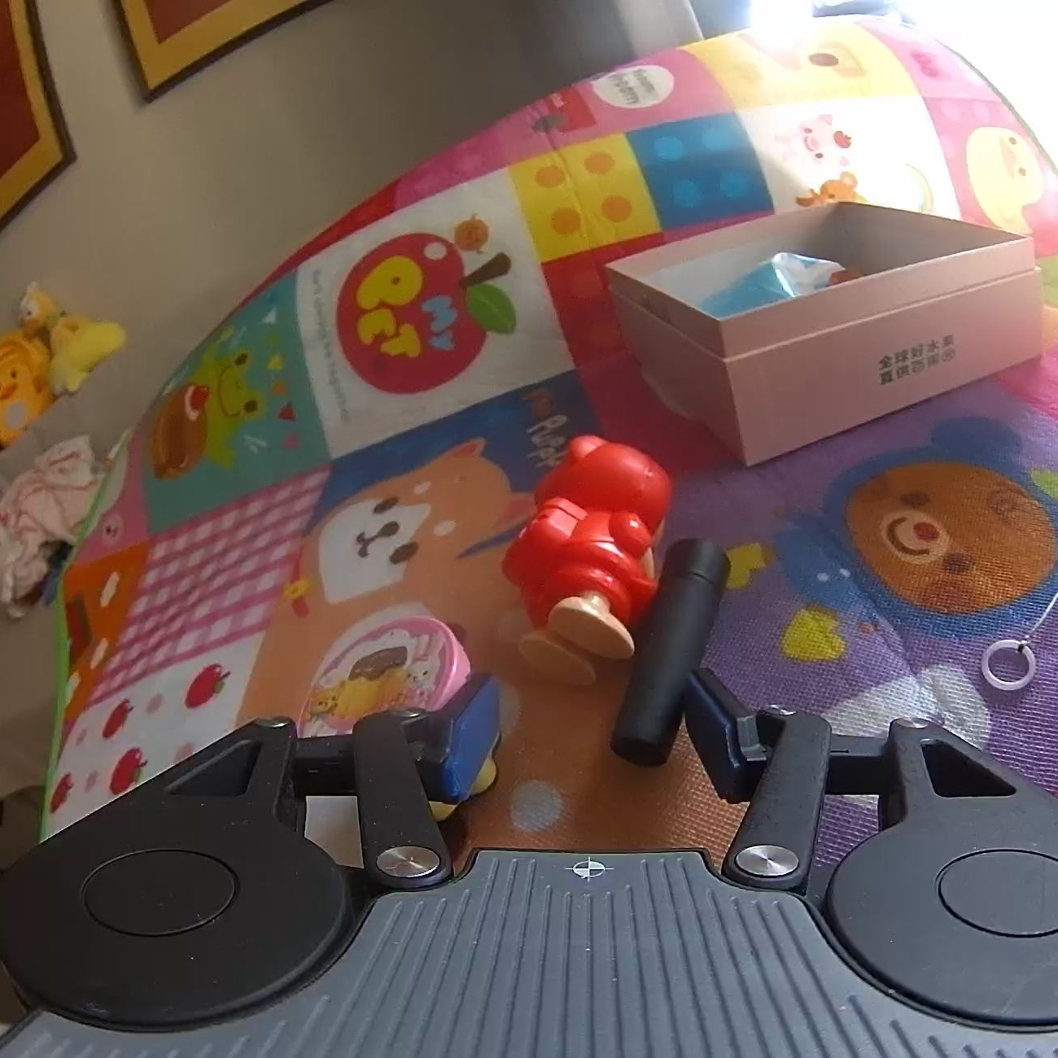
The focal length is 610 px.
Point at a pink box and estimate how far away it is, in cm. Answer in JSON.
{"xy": [943, 303], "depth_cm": 23.2}
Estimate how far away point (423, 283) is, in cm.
43.2
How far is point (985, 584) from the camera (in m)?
0.168
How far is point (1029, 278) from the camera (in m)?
0.232
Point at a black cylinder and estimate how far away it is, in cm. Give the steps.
Pixel: (681, 615)
Endpoints: (637, 640), (700, 662)
Apparent size = sqrt((700 - 637)^2 + (662 - 640)^2) = 67 px
Actual size: about 1.8 cm
Distance = focal length * actual size / apparent size = 610 * 1.8 / 67 = 16.4 cm
